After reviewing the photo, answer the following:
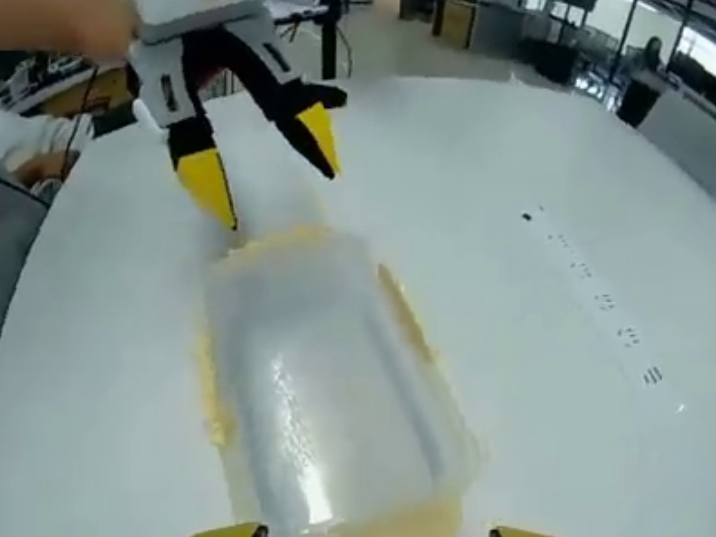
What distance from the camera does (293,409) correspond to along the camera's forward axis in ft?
0.756

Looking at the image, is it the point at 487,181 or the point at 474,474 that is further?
the point at 487,181

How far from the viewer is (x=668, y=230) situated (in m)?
0.421

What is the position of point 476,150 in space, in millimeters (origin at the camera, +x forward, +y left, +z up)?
(492, -159, 167)

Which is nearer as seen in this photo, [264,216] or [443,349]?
[443,349]

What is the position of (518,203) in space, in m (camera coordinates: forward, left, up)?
(0.407, -0.180, 0.081)

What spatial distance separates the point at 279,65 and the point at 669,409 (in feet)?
1.304

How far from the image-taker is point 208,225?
1.206 ft

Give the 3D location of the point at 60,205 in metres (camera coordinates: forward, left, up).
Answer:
(0.429, 0.429, 0.118)

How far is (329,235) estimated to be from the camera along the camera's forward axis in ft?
1.148

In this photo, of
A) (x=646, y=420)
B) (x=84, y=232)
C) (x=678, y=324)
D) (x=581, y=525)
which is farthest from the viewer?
(x=84, y=232)

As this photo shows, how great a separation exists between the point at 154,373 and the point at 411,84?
0.679m

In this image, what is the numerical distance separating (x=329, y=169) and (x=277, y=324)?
120 mm

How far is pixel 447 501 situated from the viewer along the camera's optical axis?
0.626 ft

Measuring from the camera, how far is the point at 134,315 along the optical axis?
0.287 meters

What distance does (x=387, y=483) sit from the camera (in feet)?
0.648

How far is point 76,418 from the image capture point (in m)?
0.218

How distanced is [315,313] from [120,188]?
35.6cm

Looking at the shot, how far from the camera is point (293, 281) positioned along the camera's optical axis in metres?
0.308

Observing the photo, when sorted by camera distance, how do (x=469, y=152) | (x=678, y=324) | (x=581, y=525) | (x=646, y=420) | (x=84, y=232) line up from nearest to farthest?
1. (x=581, y=525)
2. (x=646, y=420)
3. (x=678, y=324)
4. (x=84, y=232)
5. (x=469, y=152)

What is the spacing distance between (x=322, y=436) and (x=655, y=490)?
0.835 ft

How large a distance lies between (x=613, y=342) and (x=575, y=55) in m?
4.988

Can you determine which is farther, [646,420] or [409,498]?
[646,420]
